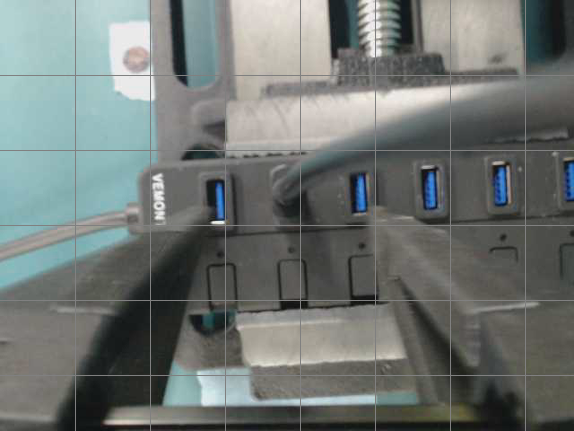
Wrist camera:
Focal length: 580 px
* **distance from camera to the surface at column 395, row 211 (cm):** 17
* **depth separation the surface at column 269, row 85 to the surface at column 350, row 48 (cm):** 4
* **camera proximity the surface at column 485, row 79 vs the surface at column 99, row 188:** surface at column 485, row 79
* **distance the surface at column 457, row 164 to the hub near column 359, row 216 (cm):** 3
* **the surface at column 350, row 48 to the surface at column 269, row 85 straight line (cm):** 5
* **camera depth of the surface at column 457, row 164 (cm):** 17
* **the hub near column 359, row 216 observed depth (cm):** 17
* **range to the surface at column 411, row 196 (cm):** 17
